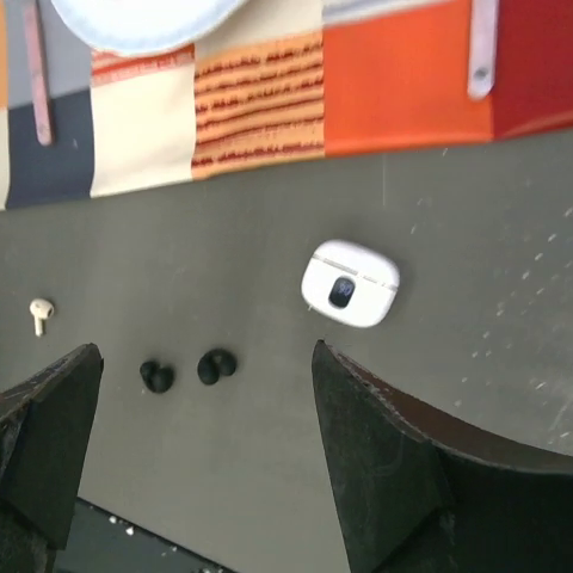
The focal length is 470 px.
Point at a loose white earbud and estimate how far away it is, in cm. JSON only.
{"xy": [39, 314], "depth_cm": 38.1}
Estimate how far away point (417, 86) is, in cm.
27.2
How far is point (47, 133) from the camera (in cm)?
38.2
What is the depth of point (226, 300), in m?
0.327
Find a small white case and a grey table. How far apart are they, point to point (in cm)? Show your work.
Small white case: at (350, 283), depth: about 27.1 cm
Grey table: at (505, 394), depth: about 26.0 cm
Offset across the image: about 10.5 cm
Depth offset = 27.1 - 26.0 = 1.1 cm
Distance = sqrt(offset across the image^2 + depth offset^2) = sqrt(10.5^2 + 1.1^2) = 10.6 cm
